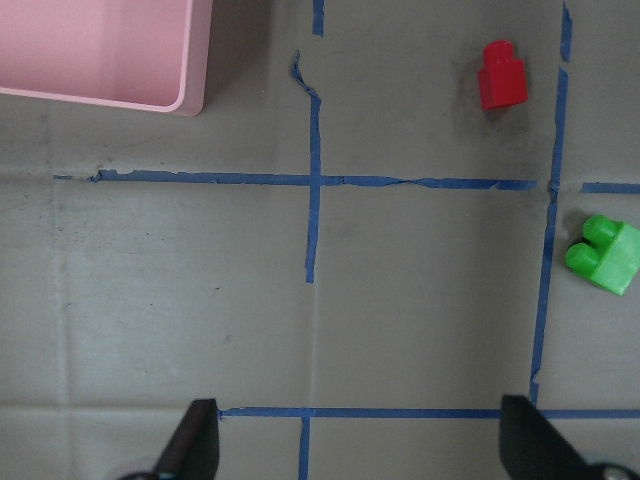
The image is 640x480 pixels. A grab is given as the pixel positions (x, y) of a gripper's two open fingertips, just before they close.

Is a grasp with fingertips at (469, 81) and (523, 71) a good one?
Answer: Yes

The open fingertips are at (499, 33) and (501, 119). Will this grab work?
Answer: Yes

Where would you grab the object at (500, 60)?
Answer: [[466, 102], [526, 63]]

